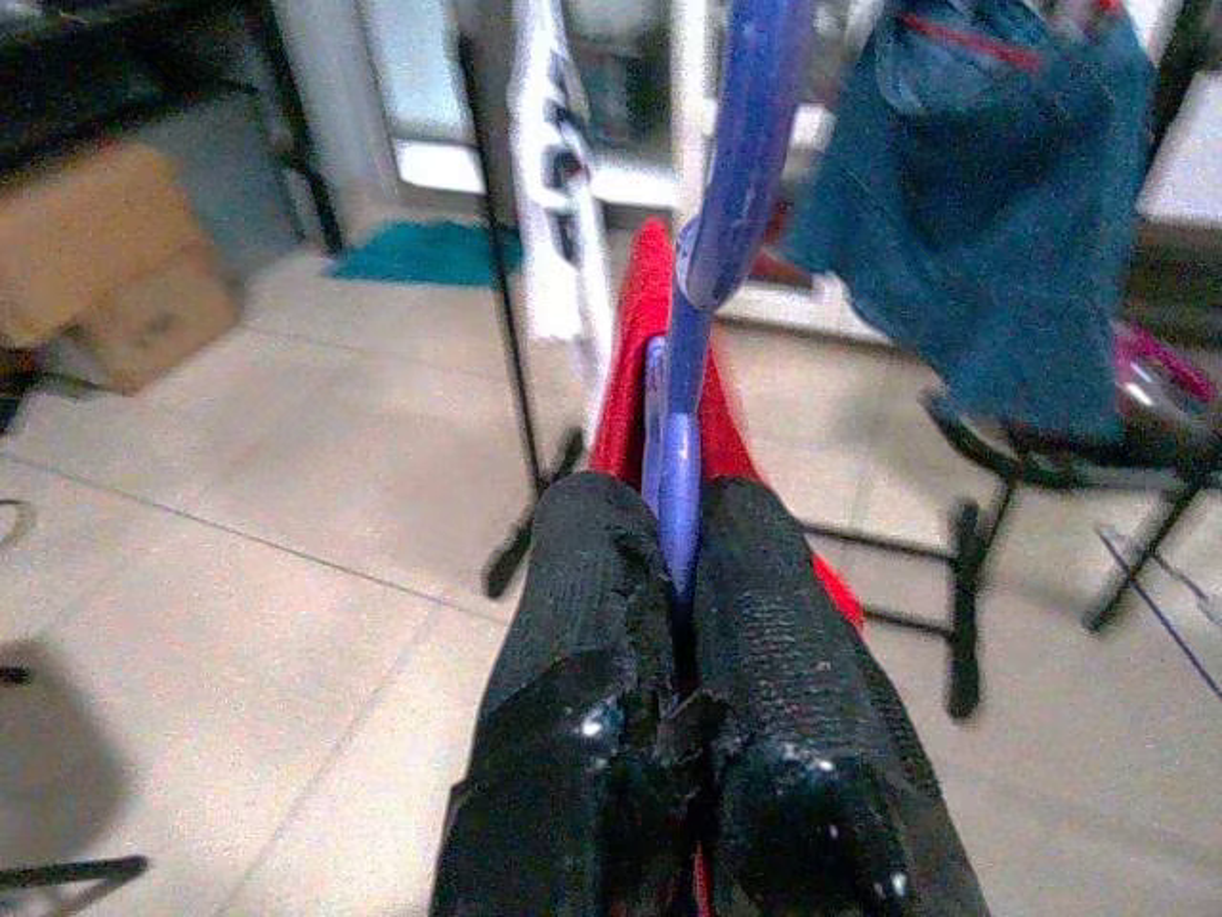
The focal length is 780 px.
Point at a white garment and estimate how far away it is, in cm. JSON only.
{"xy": [566, 291], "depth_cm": 75.4}
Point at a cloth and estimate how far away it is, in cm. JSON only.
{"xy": [621, 459], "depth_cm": 12.5}
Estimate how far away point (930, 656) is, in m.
0.953
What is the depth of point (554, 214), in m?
0.713
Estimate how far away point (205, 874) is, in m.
0.820
